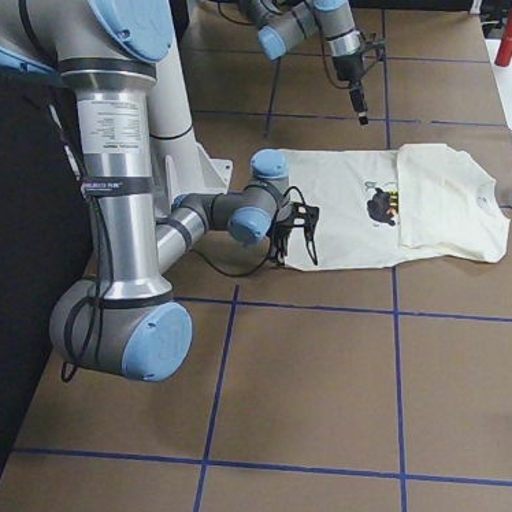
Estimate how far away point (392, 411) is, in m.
1.088
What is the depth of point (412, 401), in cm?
109.6
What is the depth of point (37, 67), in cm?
64.6
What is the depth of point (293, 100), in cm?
176.0
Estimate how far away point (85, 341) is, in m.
0.707
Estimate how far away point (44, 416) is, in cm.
107.8
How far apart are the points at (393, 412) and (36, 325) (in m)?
0.846
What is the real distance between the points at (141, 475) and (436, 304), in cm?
77.9
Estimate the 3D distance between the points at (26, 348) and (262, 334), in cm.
53.5
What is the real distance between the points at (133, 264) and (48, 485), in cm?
57.7
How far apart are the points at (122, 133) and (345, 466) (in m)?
0.723
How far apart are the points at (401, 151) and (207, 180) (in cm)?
60.1
